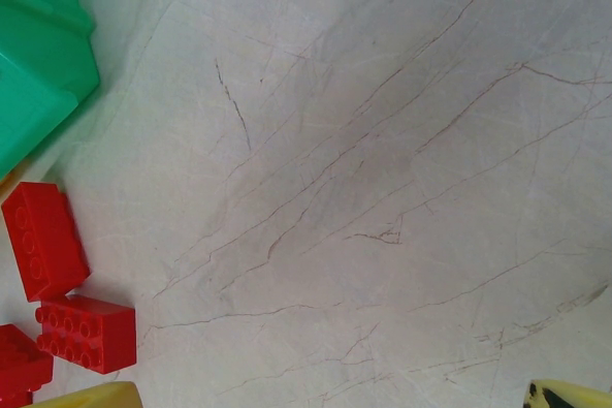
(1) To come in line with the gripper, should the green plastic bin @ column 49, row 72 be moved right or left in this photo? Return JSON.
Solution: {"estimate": "right"}
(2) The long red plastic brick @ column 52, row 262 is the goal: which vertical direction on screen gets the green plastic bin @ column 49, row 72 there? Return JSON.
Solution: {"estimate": "down"}
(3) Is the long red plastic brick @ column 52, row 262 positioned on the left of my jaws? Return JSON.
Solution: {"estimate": true}
